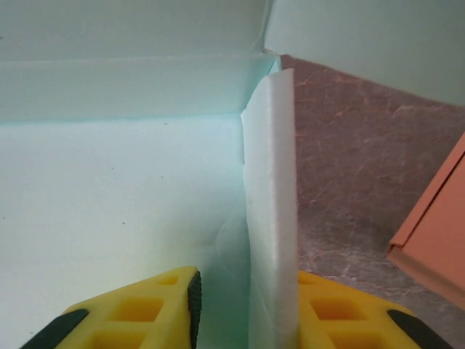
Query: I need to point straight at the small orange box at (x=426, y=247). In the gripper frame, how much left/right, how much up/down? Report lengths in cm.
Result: 11.2 right and 4.0 down
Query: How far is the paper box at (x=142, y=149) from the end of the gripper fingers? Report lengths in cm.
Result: 5.6
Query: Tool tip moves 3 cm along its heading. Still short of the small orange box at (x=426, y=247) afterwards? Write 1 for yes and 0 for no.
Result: 1
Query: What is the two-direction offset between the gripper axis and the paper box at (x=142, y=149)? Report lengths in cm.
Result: 3.4 left and 3.5 up
